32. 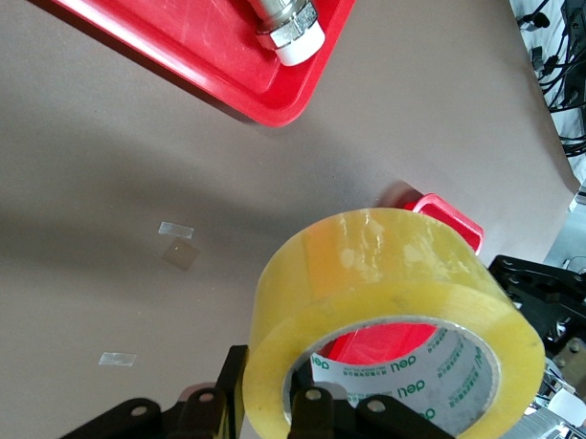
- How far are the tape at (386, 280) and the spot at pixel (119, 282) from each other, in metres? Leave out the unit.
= 0.267
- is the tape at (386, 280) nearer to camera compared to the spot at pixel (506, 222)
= Yes
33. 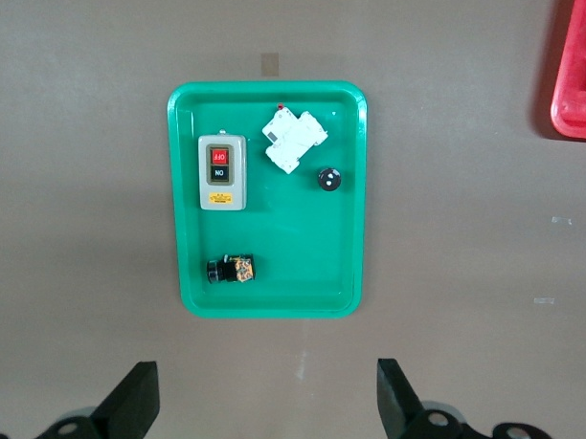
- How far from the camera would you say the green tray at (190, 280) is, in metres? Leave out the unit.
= 0.532
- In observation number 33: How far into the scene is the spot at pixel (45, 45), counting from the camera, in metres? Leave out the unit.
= 0.496
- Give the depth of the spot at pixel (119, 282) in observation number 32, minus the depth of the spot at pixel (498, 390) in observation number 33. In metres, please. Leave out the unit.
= -0.278
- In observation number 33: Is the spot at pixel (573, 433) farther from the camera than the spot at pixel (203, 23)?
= Yes
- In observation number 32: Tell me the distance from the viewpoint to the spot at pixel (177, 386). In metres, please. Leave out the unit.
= 0.392
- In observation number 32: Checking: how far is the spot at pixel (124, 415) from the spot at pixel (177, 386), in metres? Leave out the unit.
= 0.321
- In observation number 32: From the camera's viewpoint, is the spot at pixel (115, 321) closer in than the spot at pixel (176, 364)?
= Yes
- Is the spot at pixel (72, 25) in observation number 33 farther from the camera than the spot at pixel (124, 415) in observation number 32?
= Yes
